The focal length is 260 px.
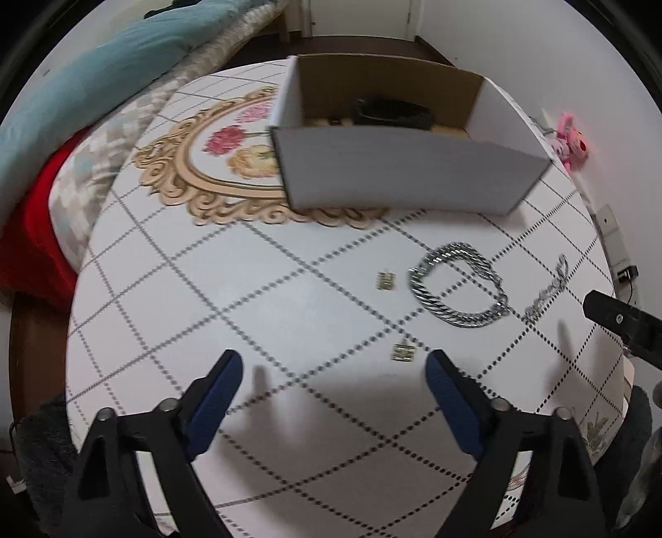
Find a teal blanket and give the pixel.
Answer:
[95,78]

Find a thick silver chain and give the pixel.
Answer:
(461,285)

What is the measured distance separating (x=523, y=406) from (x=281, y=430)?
16.2cm

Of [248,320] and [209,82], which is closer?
[248,320]

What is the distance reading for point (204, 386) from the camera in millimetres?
78

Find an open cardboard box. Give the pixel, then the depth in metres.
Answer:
[396, 174], 0.140 metres

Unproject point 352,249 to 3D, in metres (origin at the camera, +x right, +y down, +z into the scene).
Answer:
(0.013, -0.020, 0.163)

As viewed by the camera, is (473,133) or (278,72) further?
(278,72)

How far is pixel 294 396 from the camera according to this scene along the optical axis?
0.132 m

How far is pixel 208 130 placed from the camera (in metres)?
0.216

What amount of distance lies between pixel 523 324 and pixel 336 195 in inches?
6.35

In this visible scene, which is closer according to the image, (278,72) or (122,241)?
(122,241)

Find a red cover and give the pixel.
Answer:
(29, 231)

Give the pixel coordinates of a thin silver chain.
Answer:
(548, 292)

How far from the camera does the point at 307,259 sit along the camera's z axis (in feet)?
0.527

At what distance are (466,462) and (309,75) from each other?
31.6 centimetres

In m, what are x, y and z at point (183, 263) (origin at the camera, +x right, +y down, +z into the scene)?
(-0.109, -0.013, 0.161)

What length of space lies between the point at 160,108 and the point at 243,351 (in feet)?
1.454

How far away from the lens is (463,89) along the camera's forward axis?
16.6 cm

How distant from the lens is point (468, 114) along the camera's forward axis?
193 mm

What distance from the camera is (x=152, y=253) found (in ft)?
0.541

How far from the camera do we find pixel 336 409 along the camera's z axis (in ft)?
0.427
